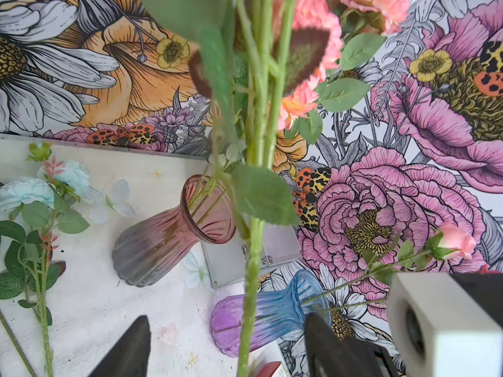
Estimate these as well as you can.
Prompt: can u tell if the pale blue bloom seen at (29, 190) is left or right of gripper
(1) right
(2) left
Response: (2) left

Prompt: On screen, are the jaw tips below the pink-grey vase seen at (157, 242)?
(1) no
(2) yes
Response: (2) yes

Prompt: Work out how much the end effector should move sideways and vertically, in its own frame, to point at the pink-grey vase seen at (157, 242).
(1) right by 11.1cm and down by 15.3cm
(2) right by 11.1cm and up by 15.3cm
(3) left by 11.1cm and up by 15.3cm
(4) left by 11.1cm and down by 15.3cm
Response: (4) left by 11.1cm and down by 15.3cm

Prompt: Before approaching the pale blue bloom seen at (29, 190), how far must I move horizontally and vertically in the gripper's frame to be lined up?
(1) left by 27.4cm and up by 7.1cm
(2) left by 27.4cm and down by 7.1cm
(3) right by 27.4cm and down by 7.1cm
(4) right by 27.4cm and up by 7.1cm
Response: (2) left by 27.4cm and down by 7.1cm

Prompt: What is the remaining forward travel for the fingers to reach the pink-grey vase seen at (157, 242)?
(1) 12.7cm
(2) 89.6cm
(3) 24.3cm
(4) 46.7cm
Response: (3) 24.3cm

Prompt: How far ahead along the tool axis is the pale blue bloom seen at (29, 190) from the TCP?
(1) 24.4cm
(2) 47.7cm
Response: (1) 24.4cm

